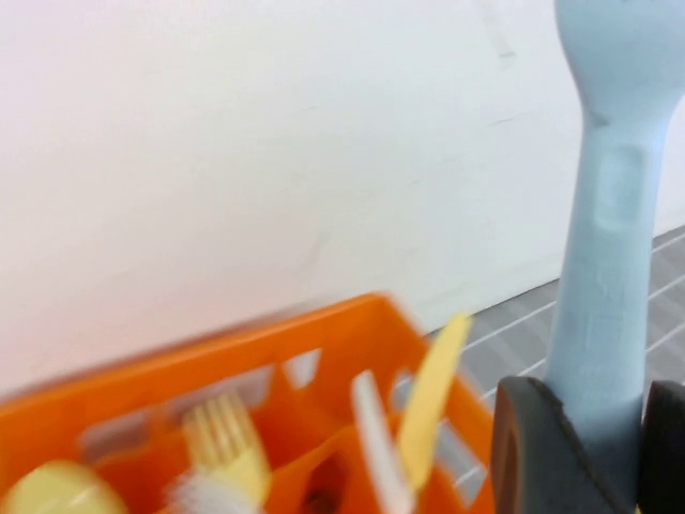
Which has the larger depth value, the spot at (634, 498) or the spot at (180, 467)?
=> the spot at (180, 467)
